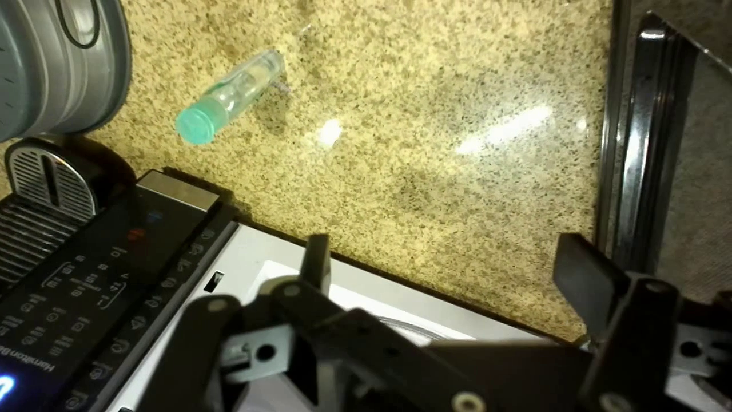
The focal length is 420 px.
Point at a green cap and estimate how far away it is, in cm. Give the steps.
Location: (202, 119)
Opposite edges: (185, 140), (217, 100)
Size in pixels = √((217 − 185)² + (140 − 100)²) = 51 px
Physical size ≈ 3.2 cm
Distance = focal length × physical size / size in pixels = 420 × 3.2 / 51 = 26.4 cm
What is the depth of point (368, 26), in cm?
31.1
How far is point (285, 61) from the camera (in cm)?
34.2
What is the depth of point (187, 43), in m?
0.351
